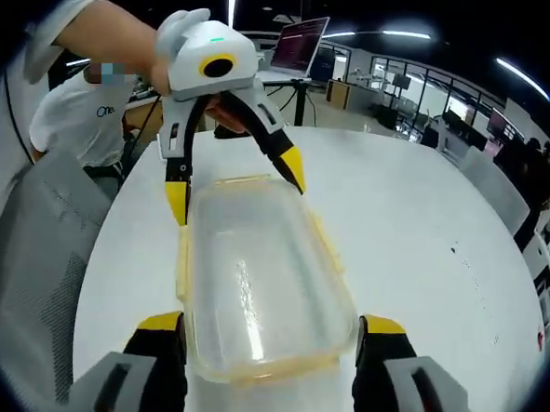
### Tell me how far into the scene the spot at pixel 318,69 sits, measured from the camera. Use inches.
179.3 inches

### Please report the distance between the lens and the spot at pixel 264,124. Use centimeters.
18.4 centimeters

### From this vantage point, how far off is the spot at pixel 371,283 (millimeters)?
201 millimeters

